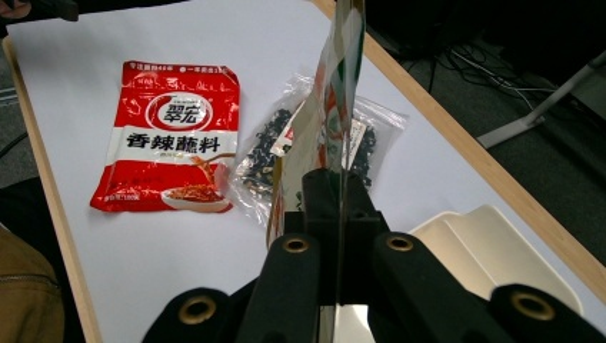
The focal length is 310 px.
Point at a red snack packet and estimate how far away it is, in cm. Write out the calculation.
Location: (170, 152)
Endpoints: (112, 135), (237, 142)
Apparent size = sqrt((237 - 112)**2 + (142 - 135)**2) = 125 px
Physical size ~ 15.3 cm
Depth = focal length * physical size / apparent size = 310 * 15.3 / 125 = 37.9 cm
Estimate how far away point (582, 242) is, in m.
1.286
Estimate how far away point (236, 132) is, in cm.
41.7
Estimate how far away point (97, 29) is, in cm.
48.4
